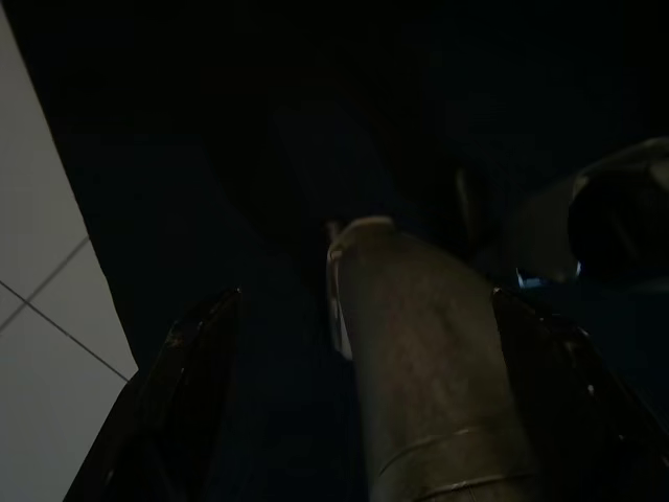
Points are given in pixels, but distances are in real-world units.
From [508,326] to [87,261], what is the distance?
61.7cm

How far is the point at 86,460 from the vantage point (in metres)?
0.061

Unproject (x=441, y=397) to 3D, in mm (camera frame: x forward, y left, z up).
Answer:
(113, -28, -40)

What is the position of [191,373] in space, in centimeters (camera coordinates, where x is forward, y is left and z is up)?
(7.4, 2.6, -2.2)

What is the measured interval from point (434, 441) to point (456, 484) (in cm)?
1.2

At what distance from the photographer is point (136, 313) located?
59.3cm

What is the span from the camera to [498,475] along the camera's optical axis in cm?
9.4

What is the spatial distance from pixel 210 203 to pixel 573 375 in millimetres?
564

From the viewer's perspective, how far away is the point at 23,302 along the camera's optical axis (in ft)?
1.886

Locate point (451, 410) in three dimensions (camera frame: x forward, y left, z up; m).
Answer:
(0.109, -0.029, -0.042)

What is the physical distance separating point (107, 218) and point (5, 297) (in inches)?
6.86

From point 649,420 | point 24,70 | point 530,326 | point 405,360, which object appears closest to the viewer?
point 649,420

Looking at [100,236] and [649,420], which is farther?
[100,236]

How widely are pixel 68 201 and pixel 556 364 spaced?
25.35 inches

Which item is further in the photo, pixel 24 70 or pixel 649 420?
pixel 24 70

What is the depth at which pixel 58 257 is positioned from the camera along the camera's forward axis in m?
0.575

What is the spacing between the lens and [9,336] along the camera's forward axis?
0.576 m

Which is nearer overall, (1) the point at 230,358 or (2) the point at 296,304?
(1) the point at 230,358

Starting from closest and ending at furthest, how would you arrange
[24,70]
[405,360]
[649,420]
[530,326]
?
[649,420]
[530,326]
[405,360]
[24,70]

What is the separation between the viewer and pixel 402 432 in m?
0.111

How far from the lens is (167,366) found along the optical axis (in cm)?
7.3

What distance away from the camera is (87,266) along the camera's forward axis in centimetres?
58.1
